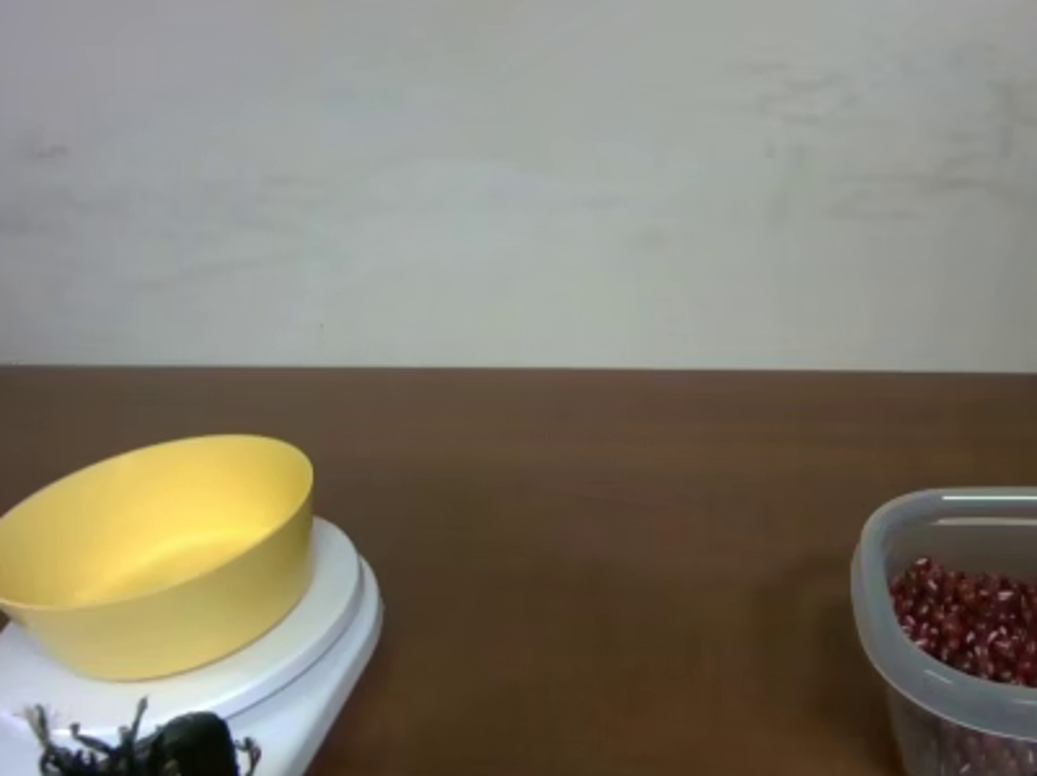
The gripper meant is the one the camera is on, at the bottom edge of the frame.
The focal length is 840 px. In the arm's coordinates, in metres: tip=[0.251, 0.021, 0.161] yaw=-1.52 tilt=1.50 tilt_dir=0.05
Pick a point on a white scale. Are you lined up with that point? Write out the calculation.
White scale: at (319, 650)
Spot straight below the gripper: below the picture
Offset right in the picture ≈ -0.138 m
Offset up in the picture ≈ 0.185 m
Picture right, in the arm's axes = (cos(yaw), sin(yaw)) = (cos(-1.52), sin(-1.52)) = (0.051, -0.999)
Picture up, in the arm's axes = (-sin(yaw), cos(yaw)) = (0.999, 0.051)
Move = offset right × picture right + offset up × picture up = -0.138 × (0.051, -0.999) + 0.185 × (0.999, 0.051) = (0.178, 0.147) m
New position = tip + move = (0.251, 0.021) + (0.178, 0.147) = (0.429, 0.168) m
Length of the move = √(0.178² + 0.147²) = 0.231 m
Lined up (within 0.02 m)? 0.231 ≥ 0.02, so no
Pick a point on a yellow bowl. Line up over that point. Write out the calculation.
Yellow bowl: at (153, 552)
Spot straight below the gripper: below the picture
Offset right in the picture ≈ -0.227 m
Offset up in the picture ≈ 0.238 m
Picture right, in the arm's axes = (cos(yaw), sin(yaw)) = (cos(-1.52), sin(-1.52)) = (0.051, -0.999)
Picture up, in the arm's axes = (-sin(yaw), cos(yaw)) = (0.999, 0.051)
Move = offset right × picture right + offset up × picture up = -0.227 × (0.051, -0.999) + 0.238 × (0.999, 0.051) = (0.226, 0.239) m
New position = tip + move = (0.251, 0.021) + (0.226, 0.239) = (0.477, 0.260) m
Length of the move = √(0.226² + 0.239²) = 0.329 m
Lined up to begin with (within 0.02 m)? 0.329 ≥ 0.02, so no
